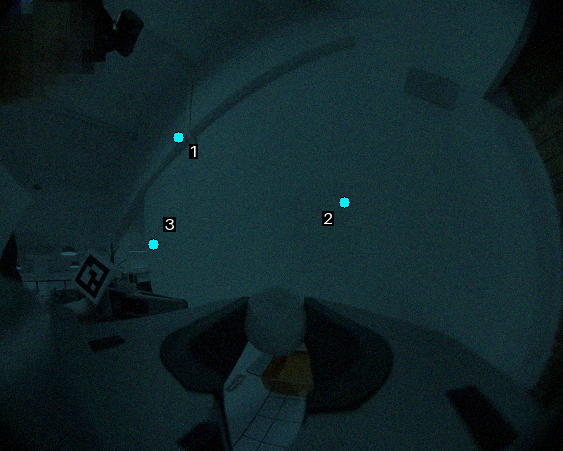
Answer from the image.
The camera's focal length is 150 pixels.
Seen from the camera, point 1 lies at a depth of 99.4 cm.
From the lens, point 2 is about 54.5 cm away.
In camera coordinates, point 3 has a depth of 118.8 cm.
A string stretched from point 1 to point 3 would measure 101.7 cm.
